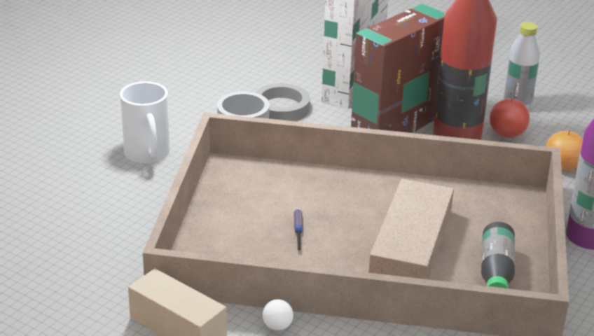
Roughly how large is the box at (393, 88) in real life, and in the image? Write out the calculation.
True size ≈ 20.3 cm
Opposite edges: (389, 130), (401, 13)
Apparent size = √((401 − 389)² + (130 − 13)²) = 118 px
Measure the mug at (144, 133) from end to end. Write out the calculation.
True size ≈ 13.8 cm
Opposite edges: (143, 82), (146, 162)
Apparent size = √((146 − 143)² + (162 − 82)²) = 80 px
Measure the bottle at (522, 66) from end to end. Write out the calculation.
True size ≈ 14.6 cm
Opposite edges: (518, 100), (529, 22)
Apparent size = √((529 − 518)² + (100 − 22)²) = 79 px
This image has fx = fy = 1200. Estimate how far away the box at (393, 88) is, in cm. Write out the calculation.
Distance = focal length × true size / apparent size = 1200 × 20.3 / 118 = 206.4 cm
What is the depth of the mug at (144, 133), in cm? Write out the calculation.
Distance = focal length × true size / apparent size = 1200 × 13.8 / 80 = 207.0 cm
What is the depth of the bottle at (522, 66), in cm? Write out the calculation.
Distance = focal length × true size / apparent size = 1200 × 14.6 / 79 = 221.8 cm
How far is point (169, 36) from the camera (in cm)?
243.2
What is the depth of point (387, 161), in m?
2.02
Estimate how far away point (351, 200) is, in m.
1.95
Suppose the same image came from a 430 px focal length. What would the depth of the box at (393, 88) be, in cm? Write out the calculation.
Distance = focal length × true size / apparent size = 430 × 20.3 / 118 = 74.0 cm
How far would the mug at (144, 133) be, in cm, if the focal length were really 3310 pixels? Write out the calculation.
Distance = focal length × true size / apparent size = 3310 × 13.8 / 80 = 571.0 cm
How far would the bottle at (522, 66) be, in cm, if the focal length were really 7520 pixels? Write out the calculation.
Distance = focal length × true size / apparent size = 7520 × 14.6 / 79 = 1389.8 cm
